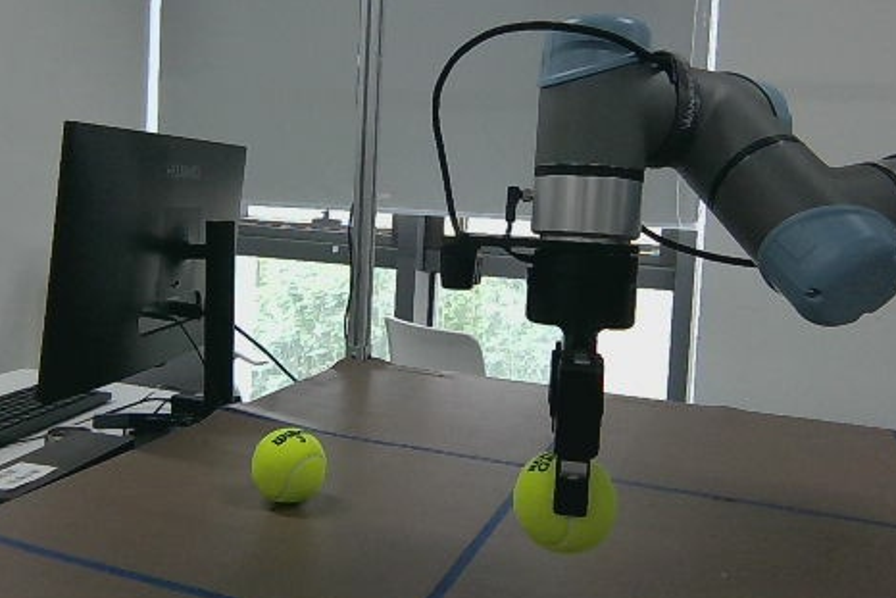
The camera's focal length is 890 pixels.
Find the distance between the yellow tennis ball at pixel (x=287, y=462) and the camera. [inches]
31.4in
How wide is the yellow tennis ball at pixel (x=287, y=462), so I know how far to open the claw? [inches]
2.6in
